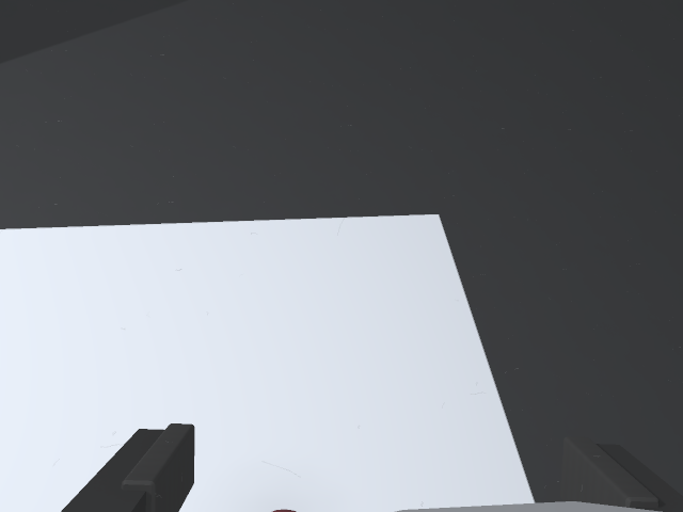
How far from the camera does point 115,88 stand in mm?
1305

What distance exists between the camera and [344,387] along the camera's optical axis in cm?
36.3

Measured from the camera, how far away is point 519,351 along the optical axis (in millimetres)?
1202

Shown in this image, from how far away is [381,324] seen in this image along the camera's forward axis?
393mm

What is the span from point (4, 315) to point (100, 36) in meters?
1.262

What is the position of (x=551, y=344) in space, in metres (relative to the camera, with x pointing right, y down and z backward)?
(0.469, 0.197, -1.232)

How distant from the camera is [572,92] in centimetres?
173.0

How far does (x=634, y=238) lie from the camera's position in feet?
4.806

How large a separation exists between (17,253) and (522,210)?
49.83 inches

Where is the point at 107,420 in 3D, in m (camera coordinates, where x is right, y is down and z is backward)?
(-0.137, 0.096, -0.319)

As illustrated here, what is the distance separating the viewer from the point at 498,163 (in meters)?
1.486

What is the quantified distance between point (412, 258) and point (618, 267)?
3.824 feet

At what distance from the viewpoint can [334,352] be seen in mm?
374

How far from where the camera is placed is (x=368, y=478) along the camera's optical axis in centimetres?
33.8

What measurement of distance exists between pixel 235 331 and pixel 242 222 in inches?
3.44

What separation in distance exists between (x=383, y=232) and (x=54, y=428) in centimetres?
26.1

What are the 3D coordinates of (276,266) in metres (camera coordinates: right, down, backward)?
(-0.047, 0.007, -0.397)

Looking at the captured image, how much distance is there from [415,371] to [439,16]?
64.83 inches
